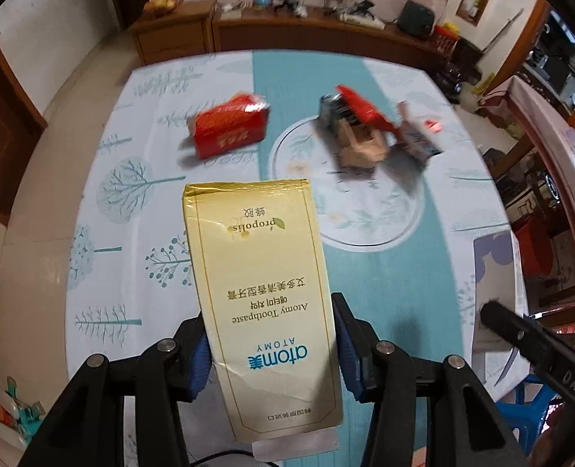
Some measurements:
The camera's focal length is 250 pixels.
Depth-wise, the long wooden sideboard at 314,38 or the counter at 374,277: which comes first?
Pretty sure it's the counter.
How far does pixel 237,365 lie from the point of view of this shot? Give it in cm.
Somewhere near 8.1 centimetres.
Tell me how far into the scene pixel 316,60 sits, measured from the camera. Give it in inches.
Maybe 15.3 inches.
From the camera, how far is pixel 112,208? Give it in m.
0.246 metres.
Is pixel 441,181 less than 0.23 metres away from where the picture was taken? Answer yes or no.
No.
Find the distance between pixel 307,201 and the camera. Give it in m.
Close to 0.093 metres.
